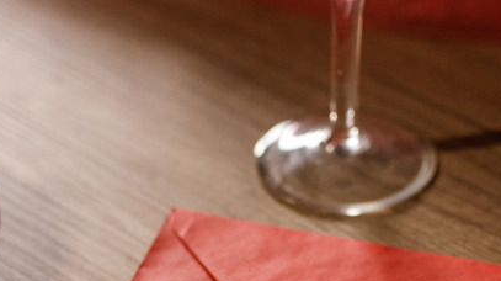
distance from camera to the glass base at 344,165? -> Approx. 583 millimeters
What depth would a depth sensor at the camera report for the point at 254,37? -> Approx. 685 millimeters
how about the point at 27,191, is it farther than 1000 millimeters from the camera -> No
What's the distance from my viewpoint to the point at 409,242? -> Approx. 535 millimeters
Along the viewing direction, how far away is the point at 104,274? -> Approx. 538 millimeters
